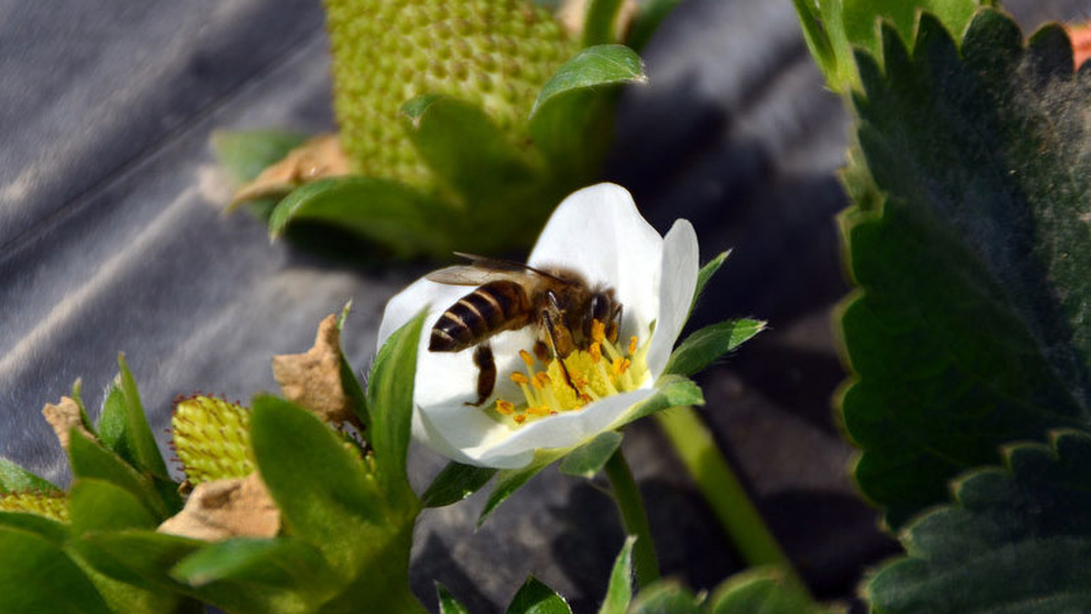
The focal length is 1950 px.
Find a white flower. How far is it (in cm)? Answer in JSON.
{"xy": [602, 259], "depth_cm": 13.5}
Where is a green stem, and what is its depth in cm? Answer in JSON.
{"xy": [724, 491], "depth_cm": 14.9}
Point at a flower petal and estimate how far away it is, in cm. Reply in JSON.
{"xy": [522, 438], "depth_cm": 11.8}
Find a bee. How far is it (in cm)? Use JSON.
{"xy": [520, 310], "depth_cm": 13.1}
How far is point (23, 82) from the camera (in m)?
0.155
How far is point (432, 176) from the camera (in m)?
0.146
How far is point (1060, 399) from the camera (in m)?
0.117
